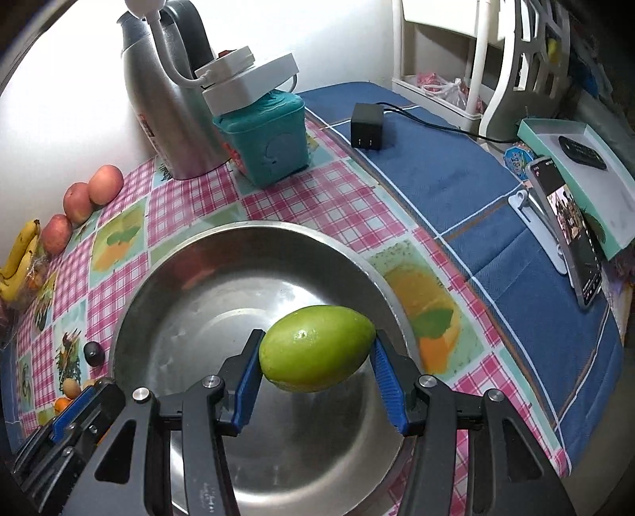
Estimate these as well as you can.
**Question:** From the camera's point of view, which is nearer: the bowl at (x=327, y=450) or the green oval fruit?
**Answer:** green oval fruit

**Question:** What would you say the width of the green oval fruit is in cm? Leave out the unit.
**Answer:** 3.7

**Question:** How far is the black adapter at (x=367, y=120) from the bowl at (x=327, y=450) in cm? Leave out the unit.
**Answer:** 31.3

